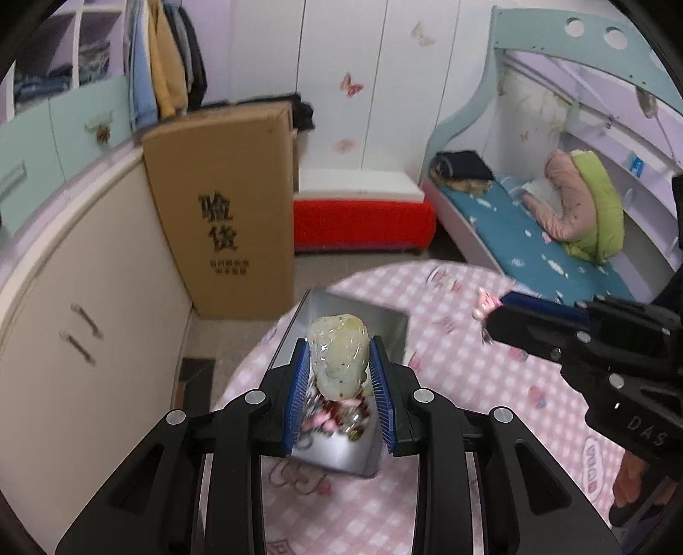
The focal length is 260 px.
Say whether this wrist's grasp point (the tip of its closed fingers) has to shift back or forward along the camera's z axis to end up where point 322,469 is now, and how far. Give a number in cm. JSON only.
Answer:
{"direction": "forward", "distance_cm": 5.4}

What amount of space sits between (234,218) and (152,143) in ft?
1.207

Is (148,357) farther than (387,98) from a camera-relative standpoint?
No

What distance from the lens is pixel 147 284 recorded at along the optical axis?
67.7cm

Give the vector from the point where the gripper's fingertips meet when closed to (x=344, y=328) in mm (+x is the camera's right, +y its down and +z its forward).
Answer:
(4, -13, 1)

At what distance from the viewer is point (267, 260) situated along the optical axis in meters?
0.917

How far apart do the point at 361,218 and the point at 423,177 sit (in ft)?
1.865

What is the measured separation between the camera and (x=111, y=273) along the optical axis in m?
0.490

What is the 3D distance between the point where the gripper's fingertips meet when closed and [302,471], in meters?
0.137

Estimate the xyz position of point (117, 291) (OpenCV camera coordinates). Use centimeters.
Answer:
(-58.0, 1.8, 51.7)

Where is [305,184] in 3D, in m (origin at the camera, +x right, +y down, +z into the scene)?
(-0.158, -0.493, 1.230)

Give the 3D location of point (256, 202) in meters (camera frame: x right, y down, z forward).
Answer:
(-0.243, -0.248, 0.748)

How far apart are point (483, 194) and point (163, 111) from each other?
157.8 cm

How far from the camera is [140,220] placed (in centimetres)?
61.6

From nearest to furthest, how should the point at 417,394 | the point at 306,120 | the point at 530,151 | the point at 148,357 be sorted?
1. the point at 417,394
2. the point at 148,357
3. the point at 306,120
4. the point at 530,151

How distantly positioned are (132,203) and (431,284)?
784 millimetres

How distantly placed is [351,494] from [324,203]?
1155 mm

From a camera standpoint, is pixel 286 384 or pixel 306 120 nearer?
pixel 286 384

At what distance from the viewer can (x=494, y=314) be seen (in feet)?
0.351

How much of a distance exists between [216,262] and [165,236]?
0.726ft

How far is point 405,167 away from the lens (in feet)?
4.760

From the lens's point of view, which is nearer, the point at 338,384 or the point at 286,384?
the point at 286,384

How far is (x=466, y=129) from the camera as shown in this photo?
4.124 feet

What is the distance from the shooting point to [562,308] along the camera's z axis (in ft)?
0.307

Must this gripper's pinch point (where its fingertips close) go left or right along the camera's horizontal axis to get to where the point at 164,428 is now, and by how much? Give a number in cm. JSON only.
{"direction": "left", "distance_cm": 5.1}

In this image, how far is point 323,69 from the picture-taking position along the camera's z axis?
98.5 centimetres

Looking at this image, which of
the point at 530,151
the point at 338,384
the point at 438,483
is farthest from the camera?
the point at 530,151
